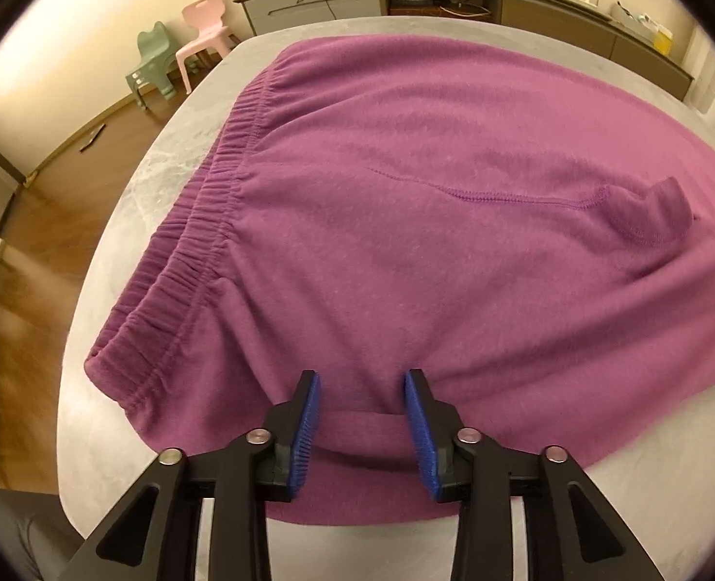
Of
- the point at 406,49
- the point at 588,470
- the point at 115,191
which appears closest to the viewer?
the point at 588,470

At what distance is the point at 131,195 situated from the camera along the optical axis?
0.227m

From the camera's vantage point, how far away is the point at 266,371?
0.420ft

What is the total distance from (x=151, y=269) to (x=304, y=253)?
0.099m

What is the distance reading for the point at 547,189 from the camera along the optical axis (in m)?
0.135

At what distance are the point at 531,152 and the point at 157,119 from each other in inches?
74.85

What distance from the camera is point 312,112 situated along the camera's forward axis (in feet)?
0.583

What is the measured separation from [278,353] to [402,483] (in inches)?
3.22

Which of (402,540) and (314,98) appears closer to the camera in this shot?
(402,540)

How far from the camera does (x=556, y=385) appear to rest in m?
0.108

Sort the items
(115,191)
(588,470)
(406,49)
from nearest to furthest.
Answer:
(588,470) → (406,49) → (115,191)

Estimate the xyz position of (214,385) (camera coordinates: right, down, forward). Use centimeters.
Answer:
(-6.9, 4.6, 12.8)

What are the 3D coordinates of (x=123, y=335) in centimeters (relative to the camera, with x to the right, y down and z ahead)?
(-12.6, 2.3, 12.2)

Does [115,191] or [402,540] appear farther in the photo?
[115,191]

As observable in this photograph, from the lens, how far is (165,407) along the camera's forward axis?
0.127 m

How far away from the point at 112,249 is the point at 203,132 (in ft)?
0.473

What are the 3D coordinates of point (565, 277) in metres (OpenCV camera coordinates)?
(0.102, -0.007, 0.121)

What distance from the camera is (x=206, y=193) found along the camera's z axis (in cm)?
16.2

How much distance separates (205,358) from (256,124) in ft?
0.527

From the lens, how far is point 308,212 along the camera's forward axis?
150mm

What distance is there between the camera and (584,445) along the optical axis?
9.7 cm
